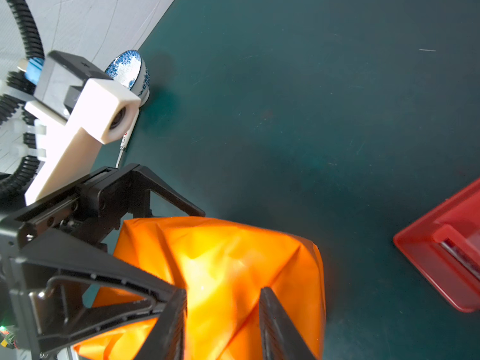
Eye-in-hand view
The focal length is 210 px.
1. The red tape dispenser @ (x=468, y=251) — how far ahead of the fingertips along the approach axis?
1.2 inches.
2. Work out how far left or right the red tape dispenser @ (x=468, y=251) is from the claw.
5.7 inches right.
